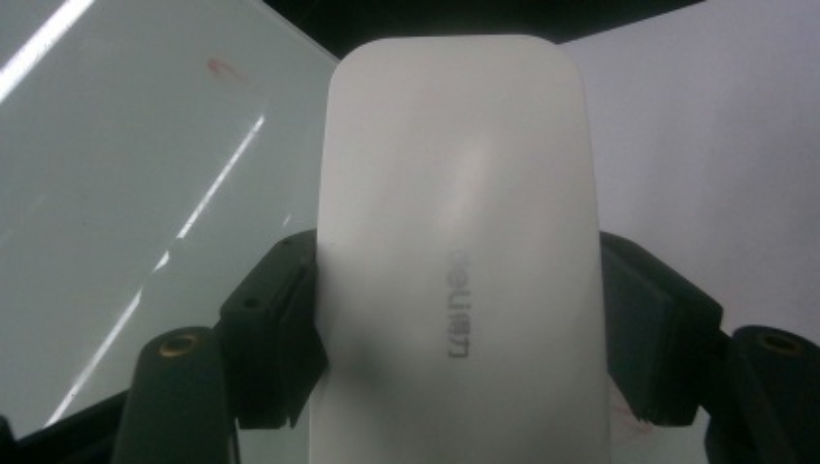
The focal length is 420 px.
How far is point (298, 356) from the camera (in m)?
0.075
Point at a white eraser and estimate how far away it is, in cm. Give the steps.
Pixel: (459, 312)
Endpoints: (318, 250), (598, 250)
Apparent size = 598 - 318 = 280 px
Actual size ≈ 5.5 cm
Distance = focal length * actual size / apparent size = 420 * 5.5 / 280 = 8.2 cm
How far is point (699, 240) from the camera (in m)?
0.238
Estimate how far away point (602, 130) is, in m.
0.333
